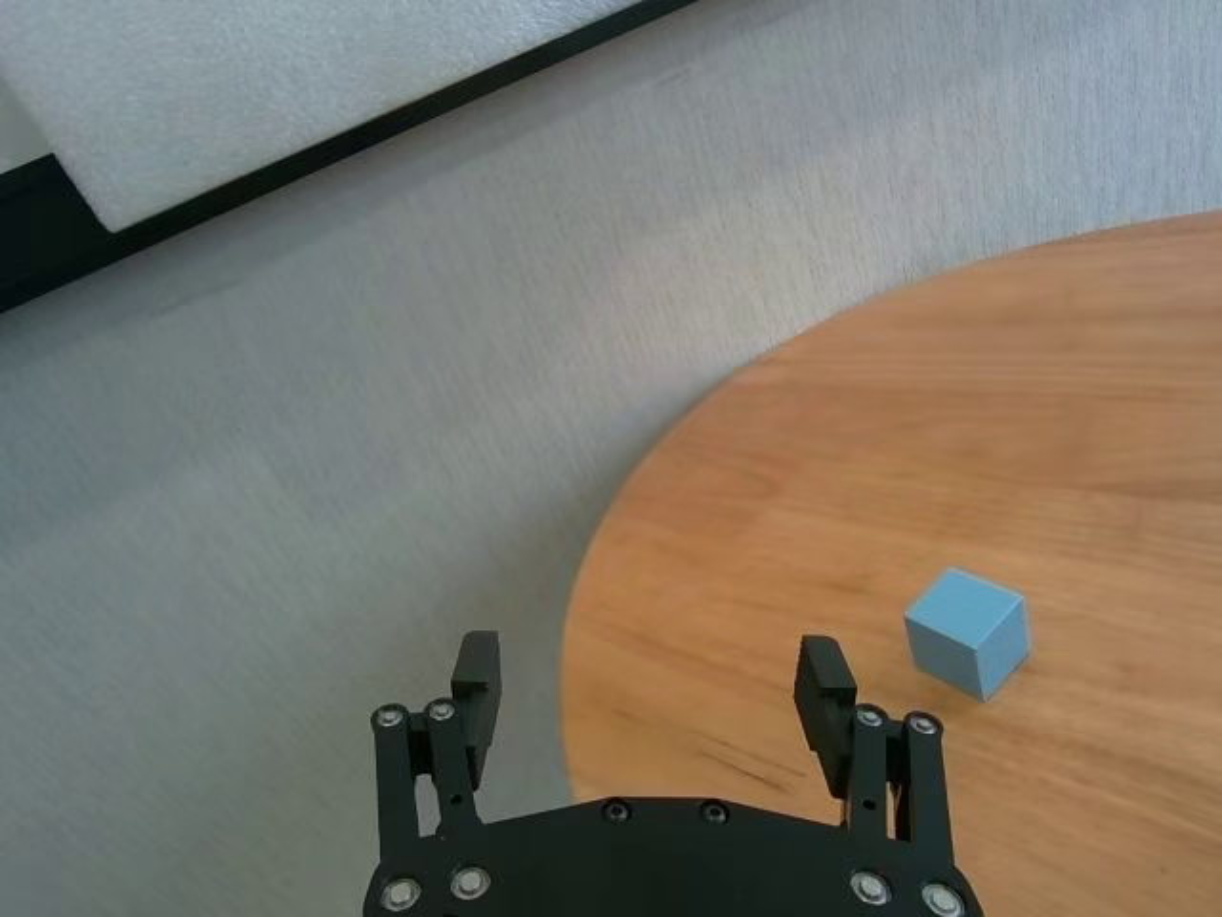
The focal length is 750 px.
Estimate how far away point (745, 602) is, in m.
0.36
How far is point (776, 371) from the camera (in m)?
0.54
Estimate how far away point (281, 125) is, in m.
0.37
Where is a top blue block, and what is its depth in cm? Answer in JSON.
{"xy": [961, 606], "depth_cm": 27.5}
